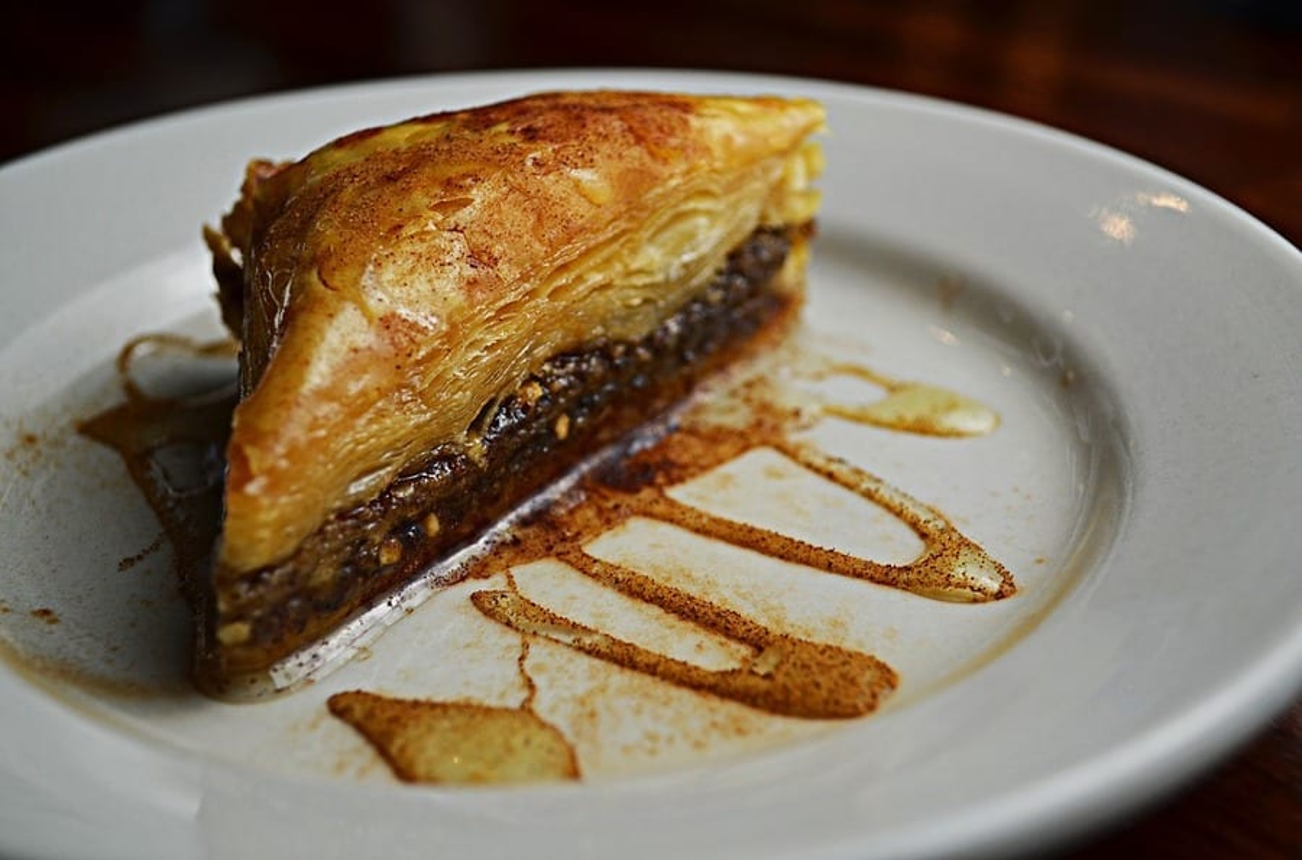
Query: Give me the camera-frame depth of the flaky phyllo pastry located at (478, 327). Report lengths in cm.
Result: 22.9 centimetres.
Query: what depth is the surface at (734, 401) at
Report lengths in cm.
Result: 26.9 centimetres.
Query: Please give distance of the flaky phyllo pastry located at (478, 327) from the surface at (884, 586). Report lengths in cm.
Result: 5.6 centimetres.
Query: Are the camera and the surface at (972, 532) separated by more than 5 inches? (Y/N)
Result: Y.
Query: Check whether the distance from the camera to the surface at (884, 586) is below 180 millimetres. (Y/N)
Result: N.
